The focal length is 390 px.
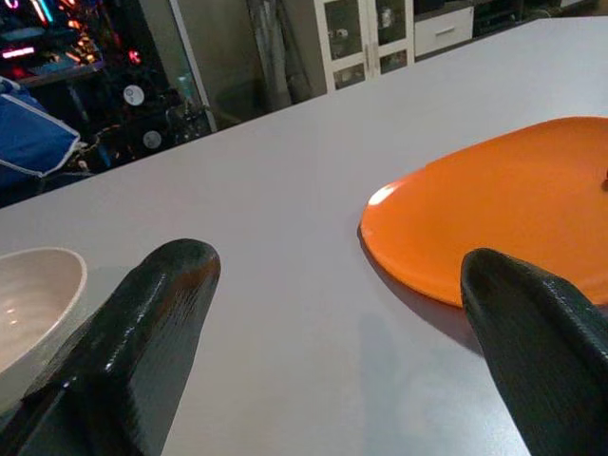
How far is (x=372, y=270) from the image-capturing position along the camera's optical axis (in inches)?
12.39

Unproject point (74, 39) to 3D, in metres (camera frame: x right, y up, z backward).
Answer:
(-0.636, 0.513, -1.048)

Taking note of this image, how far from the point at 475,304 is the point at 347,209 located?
1.017ft

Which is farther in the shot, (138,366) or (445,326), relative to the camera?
(445,326)

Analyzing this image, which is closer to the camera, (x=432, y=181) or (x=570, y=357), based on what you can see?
(x=570, y=357)

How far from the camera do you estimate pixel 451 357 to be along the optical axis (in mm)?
232

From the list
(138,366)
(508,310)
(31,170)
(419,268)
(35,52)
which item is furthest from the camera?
(35,52)

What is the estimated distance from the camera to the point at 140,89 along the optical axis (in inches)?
37.28

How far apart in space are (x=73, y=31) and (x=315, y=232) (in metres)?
1.07

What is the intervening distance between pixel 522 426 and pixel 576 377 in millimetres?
21

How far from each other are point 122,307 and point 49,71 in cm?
112.1

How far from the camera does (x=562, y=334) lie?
0.215 ft

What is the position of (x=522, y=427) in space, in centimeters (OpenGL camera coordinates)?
(4.2, -4.0, -7.6)

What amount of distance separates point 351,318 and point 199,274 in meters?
0.20

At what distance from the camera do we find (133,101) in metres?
0.94

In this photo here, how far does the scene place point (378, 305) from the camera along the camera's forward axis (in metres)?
0.28

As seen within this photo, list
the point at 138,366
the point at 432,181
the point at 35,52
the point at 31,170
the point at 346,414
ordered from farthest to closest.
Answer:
1. the point at 35,52
2. the point at 31,170
3. the point at 432,181
4. the point at 346,414
5. the point at 138,366

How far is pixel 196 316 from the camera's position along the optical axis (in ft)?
0.28

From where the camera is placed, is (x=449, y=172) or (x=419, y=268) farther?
(x=449, y=172)

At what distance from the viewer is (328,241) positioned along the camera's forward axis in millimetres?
361

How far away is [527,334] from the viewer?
0.07 metres

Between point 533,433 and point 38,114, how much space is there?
912 millimetres

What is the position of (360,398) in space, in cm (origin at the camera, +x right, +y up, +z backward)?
(3.0, -9.8, -22.0)
